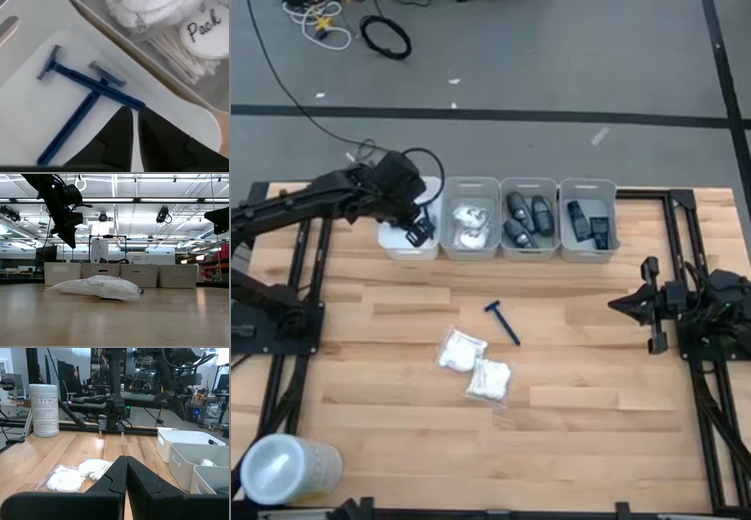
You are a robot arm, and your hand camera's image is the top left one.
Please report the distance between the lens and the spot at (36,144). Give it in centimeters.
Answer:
Approx. 24.9 centimeters
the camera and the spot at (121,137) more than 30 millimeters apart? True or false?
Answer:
True
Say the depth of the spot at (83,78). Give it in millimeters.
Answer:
Approx. 250 millimeters
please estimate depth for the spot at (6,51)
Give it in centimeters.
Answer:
Approx. 23.3 centimeters
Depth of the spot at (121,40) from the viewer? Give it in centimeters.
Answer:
Approx. 19.3 centimeters
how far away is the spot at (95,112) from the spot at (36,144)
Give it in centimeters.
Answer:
Approx. 6.7 centimeters
